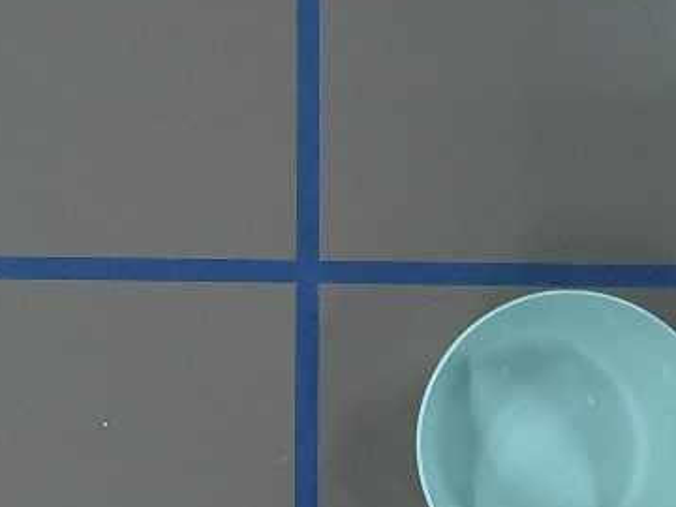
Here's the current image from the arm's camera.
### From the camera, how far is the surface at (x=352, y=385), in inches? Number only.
14.8

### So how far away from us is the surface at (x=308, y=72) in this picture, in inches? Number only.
15.6

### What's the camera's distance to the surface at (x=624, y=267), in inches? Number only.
15.7

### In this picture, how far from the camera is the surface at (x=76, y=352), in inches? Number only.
14.4

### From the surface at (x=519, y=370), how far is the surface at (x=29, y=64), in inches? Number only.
10.0

